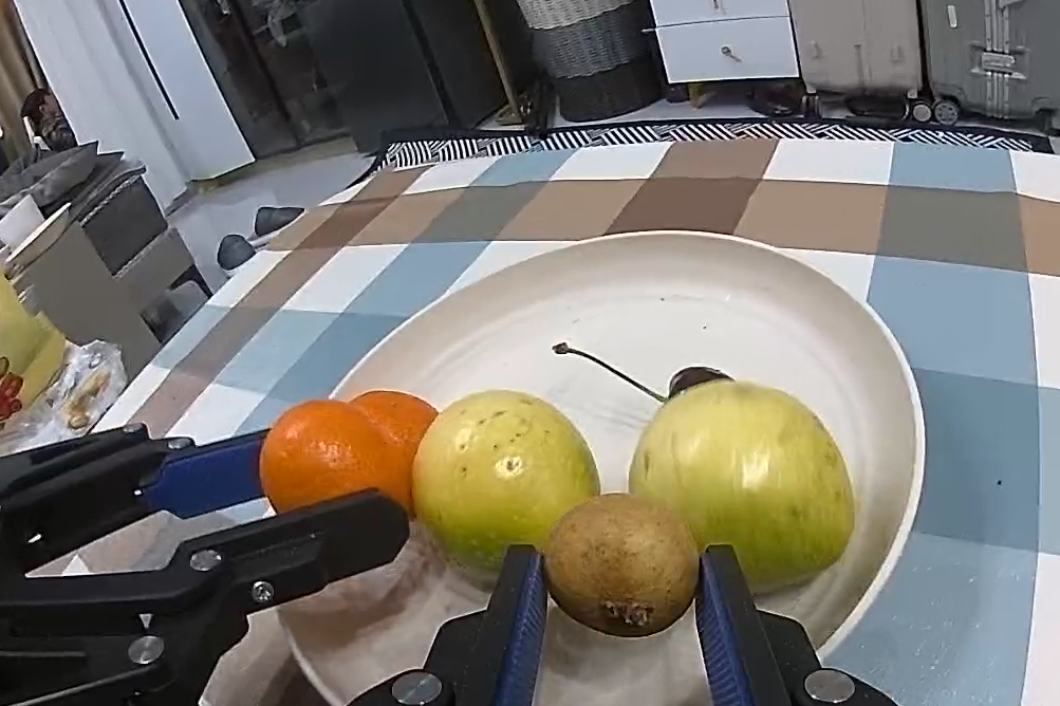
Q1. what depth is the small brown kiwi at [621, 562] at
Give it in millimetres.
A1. I'd say 112 mm.

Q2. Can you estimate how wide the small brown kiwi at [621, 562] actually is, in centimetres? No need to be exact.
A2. That'd be about 3 cm.

